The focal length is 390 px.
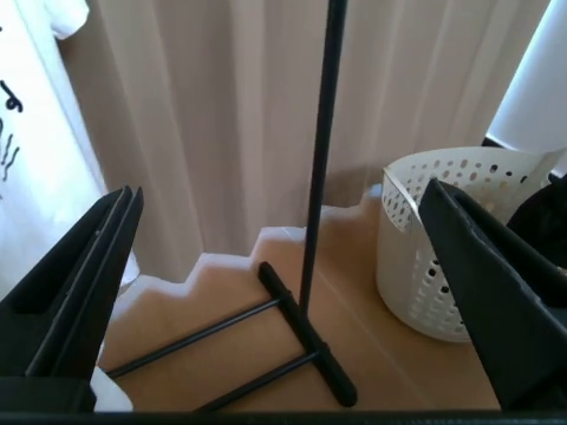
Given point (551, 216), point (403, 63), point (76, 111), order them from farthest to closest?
1. point (403, 63)
2. point (551, 216)
3. point (76, 111)

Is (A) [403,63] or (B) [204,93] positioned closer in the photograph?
(B) [204,93]

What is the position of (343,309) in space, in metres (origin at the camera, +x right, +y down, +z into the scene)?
(0.151, 0.252, 1.017)

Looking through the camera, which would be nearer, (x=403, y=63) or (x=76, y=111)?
(x=76, y=111)

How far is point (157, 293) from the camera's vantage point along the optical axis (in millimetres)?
1040

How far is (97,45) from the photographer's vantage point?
0.595 metres

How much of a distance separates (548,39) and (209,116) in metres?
1.075

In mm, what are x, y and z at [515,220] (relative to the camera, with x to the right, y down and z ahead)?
(483, 16, 849)

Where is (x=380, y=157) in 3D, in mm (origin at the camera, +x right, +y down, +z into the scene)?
(297, -171, 1227)

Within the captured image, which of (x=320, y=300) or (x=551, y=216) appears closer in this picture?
(x=551, y=216)

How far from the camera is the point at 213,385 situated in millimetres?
856

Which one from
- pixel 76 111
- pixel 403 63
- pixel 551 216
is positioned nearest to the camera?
pixel 76 111

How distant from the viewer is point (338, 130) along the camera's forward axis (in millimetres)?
1065

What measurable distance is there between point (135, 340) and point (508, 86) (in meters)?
1.394

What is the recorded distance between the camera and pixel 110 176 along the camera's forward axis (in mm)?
776

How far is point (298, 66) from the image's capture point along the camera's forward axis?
0.863 m

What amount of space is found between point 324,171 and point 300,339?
48.5cm

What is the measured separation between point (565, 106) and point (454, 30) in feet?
1.570

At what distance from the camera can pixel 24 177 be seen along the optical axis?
1.407 feet

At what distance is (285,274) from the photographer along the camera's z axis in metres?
1.101

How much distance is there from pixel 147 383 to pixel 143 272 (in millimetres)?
292

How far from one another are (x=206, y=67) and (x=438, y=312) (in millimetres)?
710

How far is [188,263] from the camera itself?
1.044 metres
